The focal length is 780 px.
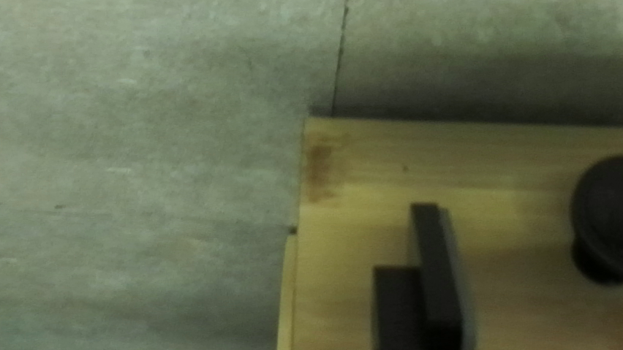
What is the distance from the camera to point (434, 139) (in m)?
0.213

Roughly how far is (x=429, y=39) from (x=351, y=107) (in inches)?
1.41

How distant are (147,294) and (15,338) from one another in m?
0.122

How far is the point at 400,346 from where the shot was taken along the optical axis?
4.49 inches

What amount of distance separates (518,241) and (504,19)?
56 millimetres

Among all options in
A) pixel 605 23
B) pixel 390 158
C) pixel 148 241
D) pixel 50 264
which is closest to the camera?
pixel 605 23

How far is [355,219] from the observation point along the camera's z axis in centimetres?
20.1

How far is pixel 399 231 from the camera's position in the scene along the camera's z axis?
19.9 centimetres

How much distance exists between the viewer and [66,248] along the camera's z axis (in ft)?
1.062

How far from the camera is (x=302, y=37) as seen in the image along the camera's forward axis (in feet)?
0.645

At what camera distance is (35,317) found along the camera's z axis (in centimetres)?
40.5

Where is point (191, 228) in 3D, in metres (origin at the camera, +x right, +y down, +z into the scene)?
(-0.046, 0.021, 0.301)

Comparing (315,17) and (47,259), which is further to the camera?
(47,259)

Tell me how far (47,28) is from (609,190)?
0.143 metres

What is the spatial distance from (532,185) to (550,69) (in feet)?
0.101

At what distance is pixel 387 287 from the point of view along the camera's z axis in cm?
13.2

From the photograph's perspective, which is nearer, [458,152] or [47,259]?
[458,152]

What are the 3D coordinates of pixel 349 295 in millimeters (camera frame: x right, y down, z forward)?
(9, 29, 190)

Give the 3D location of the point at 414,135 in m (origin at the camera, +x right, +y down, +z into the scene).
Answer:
(0.028, -0.011, 0.213)

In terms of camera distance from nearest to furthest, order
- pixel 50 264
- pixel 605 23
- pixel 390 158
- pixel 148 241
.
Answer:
1. pixel 605 23
2. pixel 390 158
3. pixel 148 241
4. pixel 50 264

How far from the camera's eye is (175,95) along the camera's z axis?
0.223m

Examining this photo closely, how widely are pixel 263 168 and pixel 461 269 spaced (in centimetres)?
13.8

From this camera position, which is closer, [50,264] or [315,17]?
[315,17]
